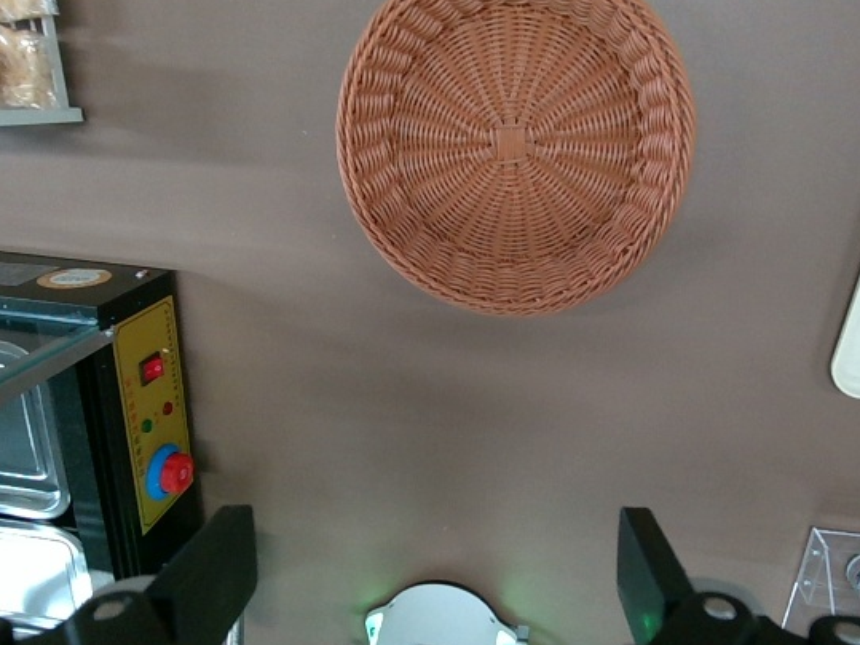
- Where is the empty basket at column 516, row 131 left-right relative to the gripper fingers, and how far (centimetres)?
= right 3.9
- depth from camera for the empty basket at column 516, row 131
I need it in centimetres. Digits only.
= 54.4
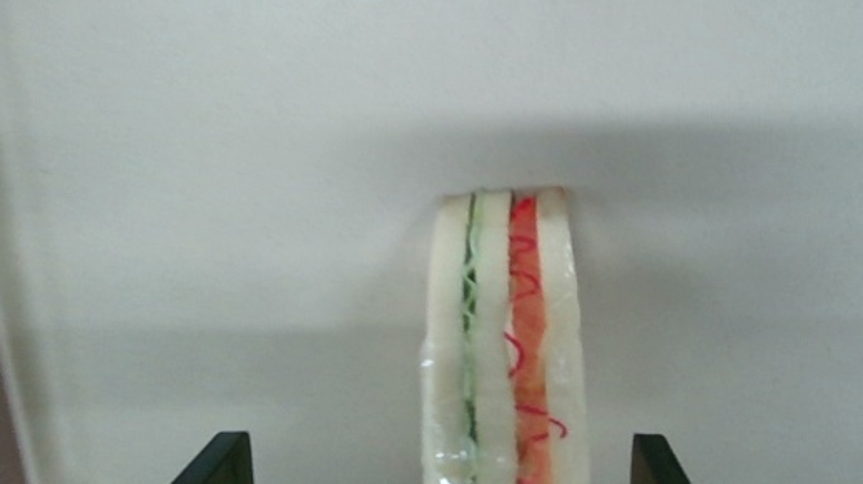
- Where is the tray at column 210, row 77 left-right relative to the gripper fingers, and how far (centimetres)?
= left 8.8
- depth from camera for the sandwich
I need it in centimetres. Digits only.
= 19.7
